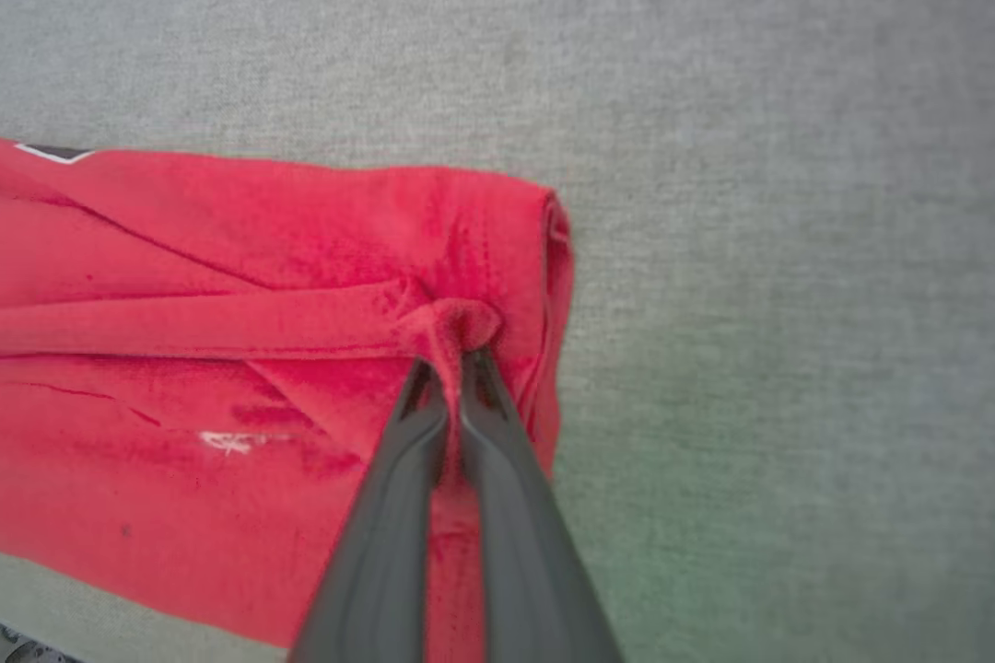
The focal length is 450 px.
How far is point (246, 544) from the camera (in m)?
0.119
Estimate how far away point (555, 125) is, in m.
0.110
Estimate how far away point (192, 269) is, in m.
0.125
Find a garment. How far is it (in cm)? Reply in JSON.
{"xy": [151, 316], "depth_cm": 12.2}
